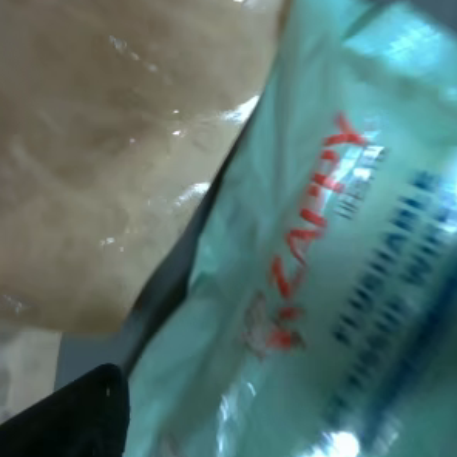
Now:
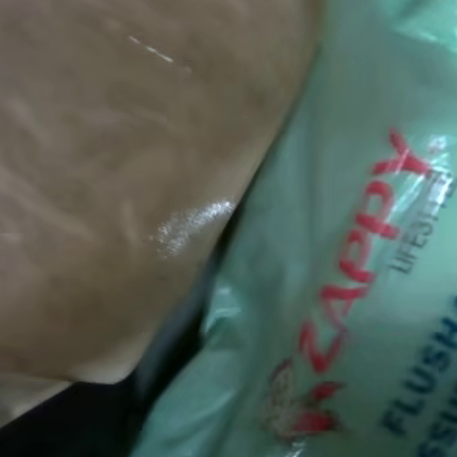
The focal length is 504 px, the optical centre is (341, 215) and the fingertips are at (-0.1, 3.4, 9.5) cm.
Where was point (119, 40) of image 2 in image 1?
[123, 56]
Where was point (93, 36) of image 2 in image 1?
[101, 52]
